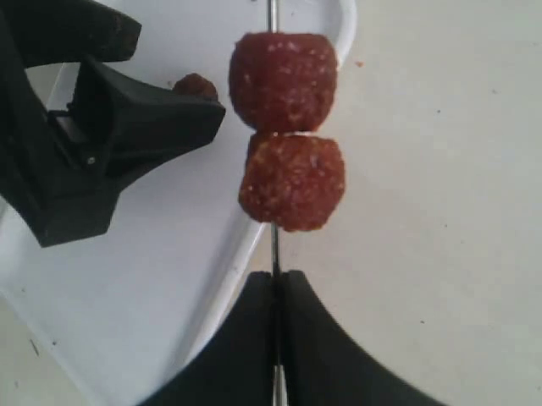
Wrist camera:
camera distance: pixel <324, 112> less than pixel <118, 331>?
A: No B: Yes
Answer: B: Yes
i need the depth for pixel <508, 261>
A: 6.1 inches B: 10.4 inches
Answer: A: 6.1 inches
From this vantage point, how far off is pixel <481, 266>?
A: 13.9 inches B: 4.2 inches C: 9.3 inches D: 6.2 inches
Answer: D: 6.2 inches
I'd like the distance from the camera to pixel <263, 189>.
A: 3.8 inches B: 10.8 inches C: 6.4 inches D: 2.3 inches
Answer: A: 3.8 inches
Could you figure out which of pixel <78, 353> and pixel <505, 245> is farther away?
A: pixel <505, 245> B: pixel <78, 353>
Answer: B: pixel <78, 353>
